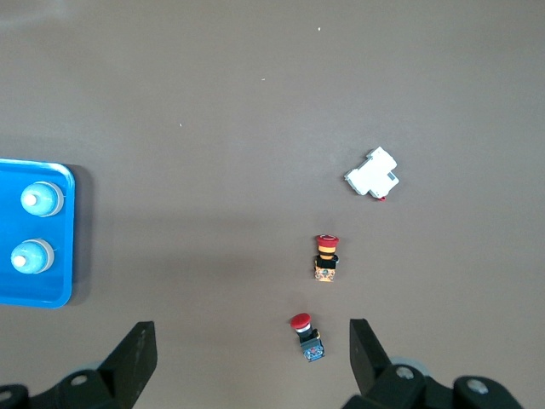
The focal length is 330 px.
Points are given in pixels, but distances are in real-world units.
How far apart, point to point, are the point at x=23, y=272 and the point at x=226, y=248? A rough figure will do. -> 36 cm
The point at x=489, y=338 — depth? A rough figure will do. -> 60 cm
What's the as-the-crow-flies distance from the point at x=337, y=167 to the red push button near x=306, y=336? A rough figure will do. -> 31 cm
